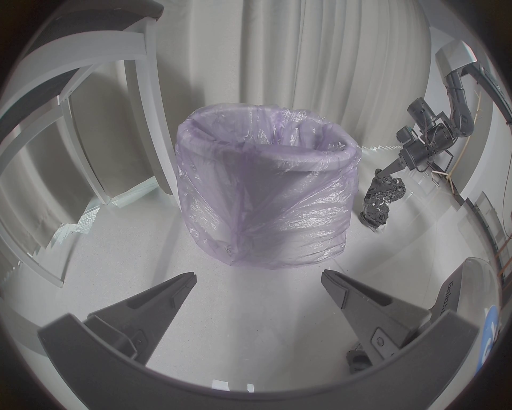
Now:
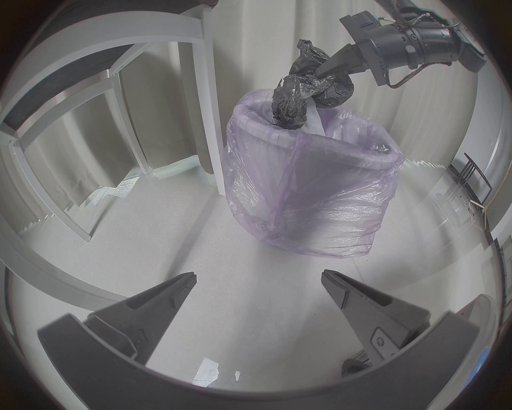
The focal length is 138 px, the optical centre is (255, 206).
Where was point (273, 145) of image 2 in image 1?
[220, 164]
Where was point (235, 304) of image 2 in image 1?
[222, 327]
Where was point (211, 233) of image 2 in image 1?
[181, 258]
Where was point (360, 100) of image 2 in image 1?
[310, 100]
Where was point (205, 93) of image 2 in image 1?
[151, 112]
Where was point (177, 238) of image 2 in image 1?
[147, 270]
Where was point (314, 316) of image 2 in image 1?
[304, 319]
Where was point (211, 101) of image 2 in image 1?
[158, 119]
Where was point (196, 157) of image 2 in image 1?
[154, 178]
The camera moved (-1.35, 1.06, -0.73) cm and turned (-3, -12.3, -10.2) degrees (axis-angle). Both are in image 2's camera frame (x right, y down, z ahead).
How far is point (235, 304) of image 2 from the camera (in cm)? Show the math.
In image 1: (222, 327)
Lens distortion: too large to triangulate
Estimated depth ≈ 21.7 cm
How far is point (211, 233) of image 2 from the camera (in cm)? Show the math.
In image 1: (181, 258)
Lens distortion: too large to triangulate
Estimated depth ≈ 31.0 cm
